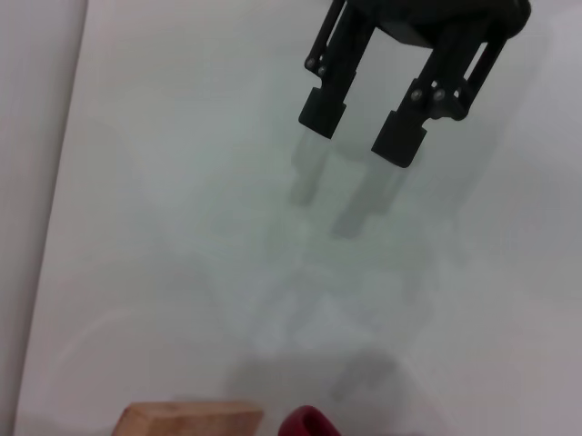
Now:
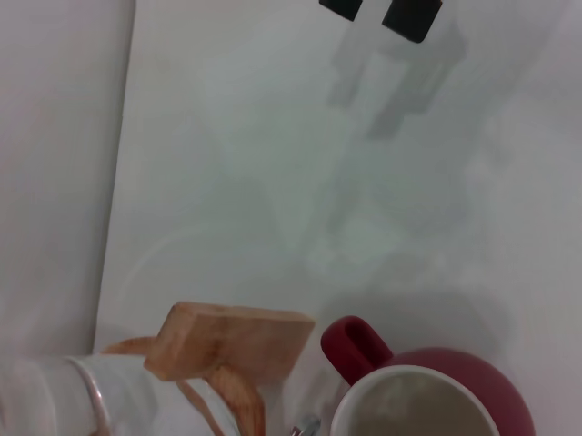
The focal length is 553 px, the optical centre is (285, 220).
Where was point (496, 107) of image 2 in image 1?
[436, 196]
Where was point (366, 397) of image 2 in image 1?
out of view
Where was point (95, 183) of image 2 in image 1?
[21, 259]
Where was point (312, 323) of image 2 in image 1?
[260, 413]
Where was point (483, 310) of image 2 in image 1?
[433, 395]
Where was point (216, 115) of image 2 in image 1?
[160, 192]
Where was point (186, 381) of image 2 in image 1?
out of view
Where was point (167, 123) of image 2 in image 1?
[106, 197]
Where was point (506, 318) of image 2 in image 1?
[455, 403]
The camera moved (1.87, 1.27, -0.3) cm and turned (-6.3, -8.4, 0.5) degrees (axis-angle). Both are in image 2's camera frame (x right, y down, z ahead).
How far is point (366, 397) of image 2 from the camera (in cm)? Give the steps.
In image 1: out of view, so can't triangulate
Depth by eye ≈ 24.4 cm
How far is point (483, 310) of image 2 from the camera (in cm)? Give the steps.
In image 1: (433, 395)
Lens distortion: small
Corrected for the turn = (433, 395) rotated by (6.3, 8.4, -0.5) degrees = (520, 336)
Shift in x = 520 - 483 = 37 px
Pixels from centre = 520 - 285 = 235 px
Depth = (focal length · move right - pixels from centre · move ahead) / shift = (553 · 1.87 - 235 · (-0.3)) / 37 = (1034.11 - (-70.5)) / 37 = 1104.61 / 37 = 29.9 cm
